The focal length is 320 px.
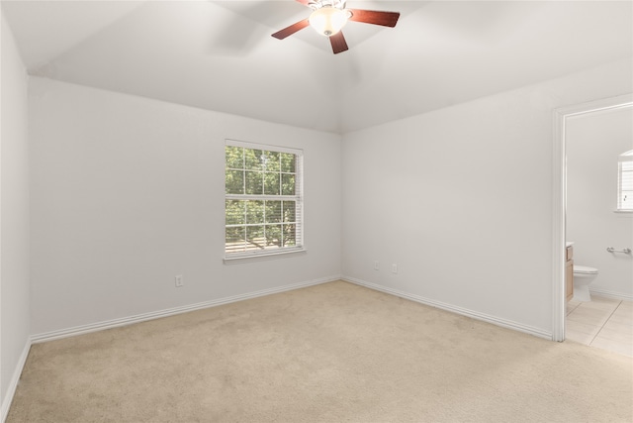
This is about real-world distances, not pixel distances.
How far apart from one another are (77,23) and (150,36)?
50cm

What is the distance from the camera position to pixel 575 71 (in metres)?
2.65

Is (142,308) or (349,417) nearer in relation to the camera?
(349,417)

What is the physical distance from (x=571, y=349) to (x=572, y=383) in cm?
64

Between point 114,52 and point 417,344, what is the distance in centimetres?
364

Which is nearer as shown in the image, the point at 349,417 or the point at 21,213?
the point at 349,417

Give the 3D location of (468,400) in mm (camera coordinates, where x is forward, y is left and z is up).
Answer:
(1964, -935, -1163)

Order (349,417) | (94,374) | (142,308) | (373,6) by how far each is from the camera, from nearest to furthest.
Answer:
(349,417) → (94,374) → (373,6) → (142,308)

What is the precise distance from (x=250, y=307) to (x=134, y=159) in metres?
2.02

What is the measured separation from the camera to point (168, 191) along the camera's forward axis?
3.45 meters

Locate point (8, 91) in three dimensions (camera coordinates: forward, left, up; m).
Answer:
(2.06, 1.99, 0.77)

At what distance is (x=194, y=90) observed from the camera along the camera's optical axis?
3.38 metres

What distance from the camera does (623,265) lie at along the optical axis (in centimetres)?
400

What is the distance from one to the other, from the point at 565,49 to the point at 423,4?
3.80 ft

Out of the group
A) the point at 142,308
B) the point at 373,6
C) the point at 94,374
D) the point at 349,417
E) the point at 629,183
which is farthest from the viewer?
the point at 629,183

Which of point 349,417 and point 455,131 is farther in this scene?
point 455,131

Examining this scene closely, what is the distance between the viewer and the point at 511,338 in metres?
2.84

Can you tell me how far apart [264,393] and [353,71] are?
335 centimetres

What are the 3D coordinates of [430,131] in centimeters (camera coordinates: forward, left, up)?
(374, -134, 94)

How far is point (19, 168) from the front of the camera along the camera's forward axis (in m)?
2.37

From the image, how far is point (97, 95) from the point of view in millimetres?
3035

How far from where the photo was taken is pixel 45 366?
2363 millimetres

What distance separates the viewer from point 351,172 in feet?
15.8
